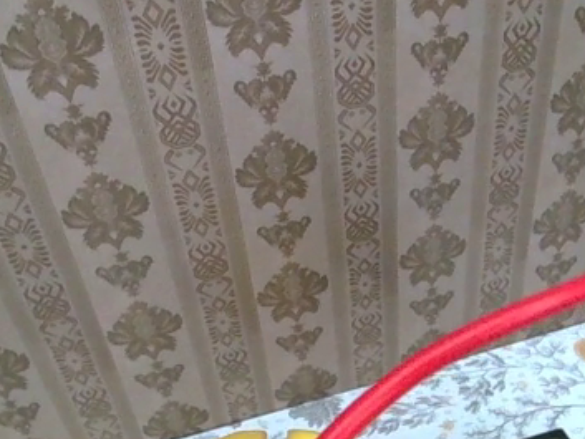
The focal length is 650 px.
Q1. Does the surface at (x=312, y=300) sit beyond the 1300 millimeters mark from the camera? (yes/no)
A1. No

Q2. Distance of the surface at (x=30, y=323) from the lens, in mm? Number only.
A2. 548

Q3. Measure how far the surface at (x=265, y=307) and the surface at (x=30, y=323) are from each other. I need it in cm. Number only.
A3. 21.2

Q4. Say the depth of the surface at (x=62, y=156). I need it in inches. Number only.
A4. 18.7

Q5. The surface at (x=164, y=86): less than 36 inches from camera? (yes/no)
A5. Yes

